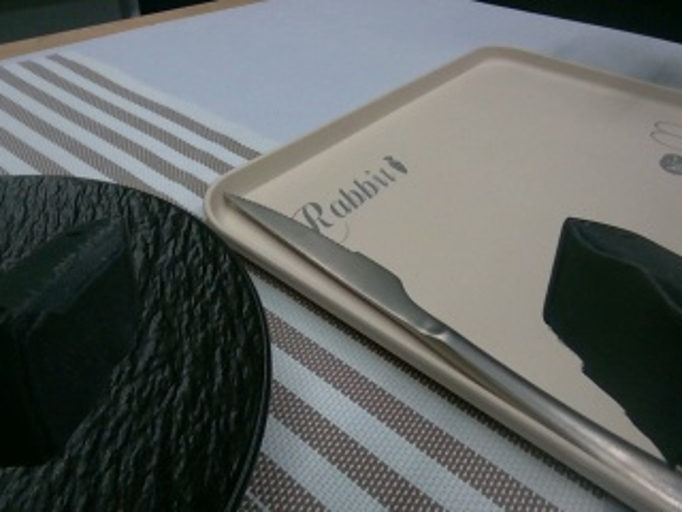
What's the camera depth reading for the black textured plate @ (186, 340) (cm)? 15
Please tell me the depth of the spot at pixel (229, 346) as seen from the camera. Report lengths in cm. 15
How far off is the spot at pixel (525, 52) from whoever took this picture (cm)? 45
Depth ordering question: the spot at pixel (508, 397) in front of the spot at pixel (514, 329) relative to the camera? yes
